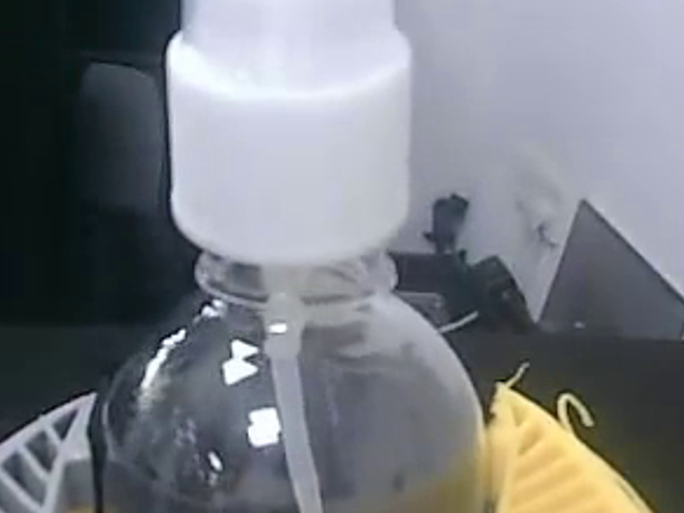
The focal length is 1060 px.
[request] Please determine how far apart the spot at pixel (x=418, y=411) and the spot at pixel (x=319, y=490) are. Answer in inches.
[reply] 0.5
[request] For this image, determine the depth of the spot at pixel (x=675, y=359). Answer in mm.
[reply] 422
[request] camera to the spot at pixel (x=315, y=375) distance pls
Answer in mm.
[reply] 107
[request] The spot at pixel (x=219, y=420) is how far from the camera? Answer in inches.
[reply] 4.2
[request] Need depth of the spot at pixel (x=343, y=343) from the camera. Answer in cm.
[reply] 10.9
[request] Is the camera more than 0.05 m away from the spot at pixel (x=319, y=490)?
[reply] yes
